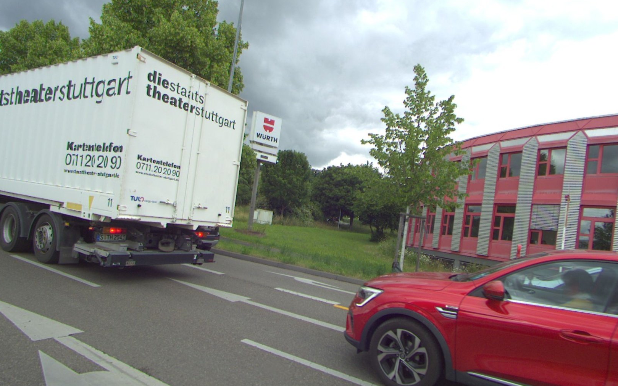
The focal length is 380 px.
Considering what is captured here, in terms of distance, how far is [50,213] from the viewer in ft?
22.9

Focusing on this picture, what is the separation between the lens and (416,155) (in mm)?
11061

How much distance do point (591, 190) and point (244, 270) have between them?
16.9 meters

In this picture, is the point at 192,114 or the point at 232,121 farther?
the point at 232,121

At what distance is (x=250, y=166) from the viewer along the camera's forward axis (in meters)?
19.4

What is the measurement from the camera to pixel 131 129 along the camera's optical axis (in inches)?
232

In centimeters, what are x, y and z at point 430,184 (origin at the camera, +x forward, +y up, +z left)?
(1063, 23, -339)

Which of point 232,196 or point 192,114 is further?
point 232,196

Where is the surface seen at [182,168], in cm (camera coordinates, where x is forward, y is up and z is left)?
(672, 42, 225)

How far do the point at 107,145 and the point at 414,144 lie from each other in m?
7.34

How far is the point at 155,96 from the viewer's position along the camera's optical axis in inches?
242

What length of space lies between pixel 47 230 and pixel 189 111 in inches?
137

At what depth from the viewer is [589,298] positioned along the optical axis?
318cm

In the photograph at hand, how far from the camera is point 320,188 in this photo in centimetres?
5845

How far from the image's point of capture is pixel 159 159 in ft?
20.8

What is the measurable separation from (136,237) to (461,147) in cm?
937

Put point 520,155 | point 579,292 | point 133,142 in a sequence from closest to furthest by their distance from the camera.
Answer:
point 579,292 → point 133,142 → point 520,155

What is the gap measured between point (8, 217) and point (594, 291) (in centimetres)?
996

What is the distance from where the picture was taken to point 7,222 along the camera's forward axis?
793 cm

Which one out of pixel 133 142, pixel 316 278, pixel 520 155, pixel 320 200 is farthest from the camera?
pixel 320 200

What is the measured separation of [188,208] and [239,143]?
1798 millimetres

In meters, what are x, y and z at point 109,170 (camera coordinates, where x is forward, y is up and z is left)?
(5.93, 0.34, 3.14)
